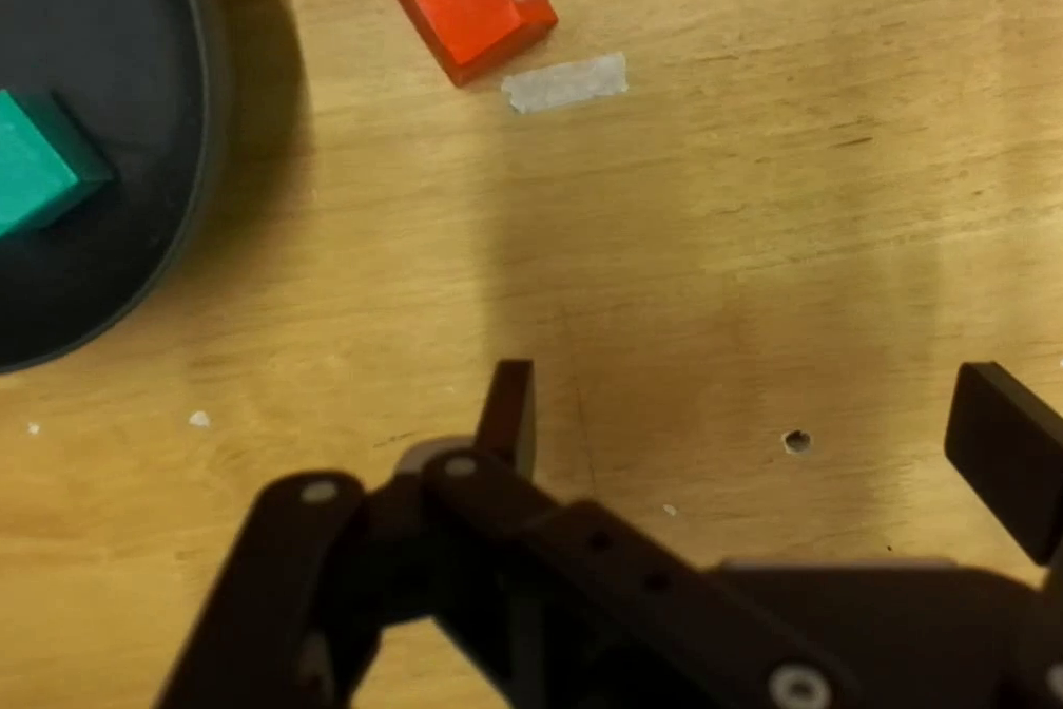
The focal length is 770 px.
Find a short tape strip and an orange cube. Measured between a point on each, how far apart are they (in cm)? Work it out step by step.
Short tape strip: at (566, 83), depth ≈ 27.0 cm
Orange cube: at (471, 3), depth ≈ 23.5 cm
Gap across the image ≈ 3.0 cm
Depth gap = 27.0 - 23.5 = 3.5 cm
Straight-line distance = √(gap across the image² + depth gap²) = √(3.0² + 3.5²) = 4.6 cm
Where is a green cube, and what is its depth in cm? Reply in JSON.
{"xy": [10, 166], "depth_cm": 24.7}
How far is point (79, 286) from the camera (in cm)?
26.1
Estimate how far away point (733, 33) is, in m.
0.266
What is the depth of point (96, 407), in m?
0.301
